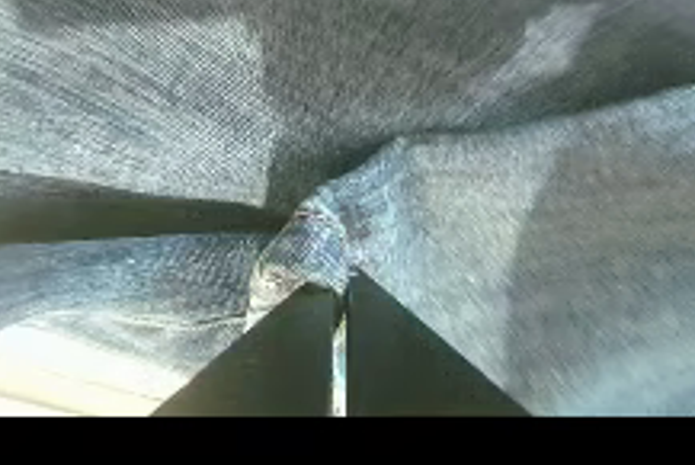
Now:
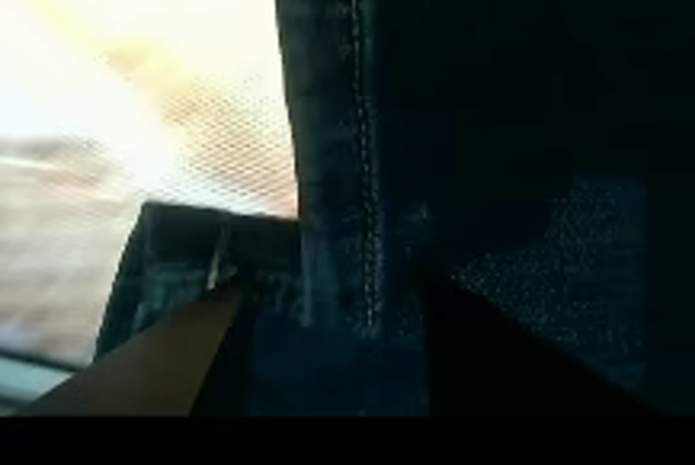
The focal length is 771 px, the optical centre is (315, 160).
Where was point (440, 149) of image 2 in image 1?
out of view
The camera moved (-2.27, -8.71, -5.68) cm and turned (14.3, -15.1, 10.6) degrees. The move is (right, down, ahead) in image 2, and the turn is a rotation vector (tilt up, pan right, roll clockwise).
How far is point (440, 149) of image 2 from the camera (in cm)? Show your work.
Same point in image 1: out of view, so can't triangulate
Depth by eye ≈ 16.9 cm
